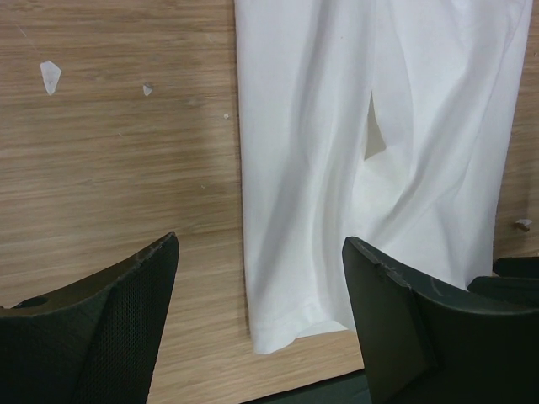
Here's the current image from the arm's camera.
Depth-wise, along the approach, the white cloth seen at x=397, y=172 lies in front of the fingers by three inches.
From the fingertips, the distance to the small white scrap seen at x=51, y=71 comes to five inches.
I need to move sideways to line up with the white cloth, and the move is four inches right.
